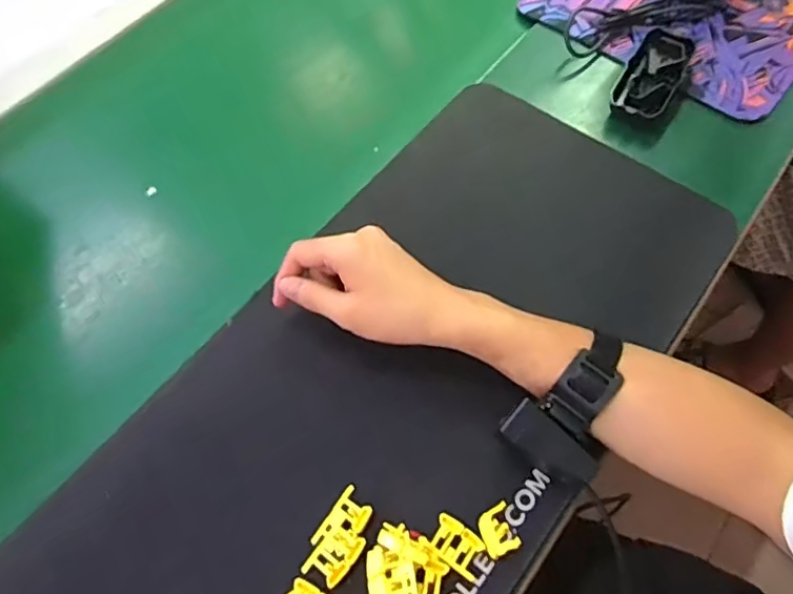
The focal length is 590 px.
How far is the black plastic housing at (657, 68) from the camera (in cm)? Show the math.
Opposite edges: (677, 35), (632, 116)
Real size ≈ 9.2 cm
Size in the image = √((677 − 632)² + (116 − 35)²) = 93 px
Depth = focal length × real size / size in the image = 590 × 9.2 / 93 = 58.4 cm
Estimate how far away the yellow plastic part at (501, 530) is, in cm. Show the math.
Opposite edges: (489, 508), (507, 554)
Real size ≈ 3.4 cm
Size in the image = √((507 − 489)² + (554 − 508)²) = 49 px
Depth = focal length × real size / size in the image = 590 × 3.4 / 49 = 40.9 cm
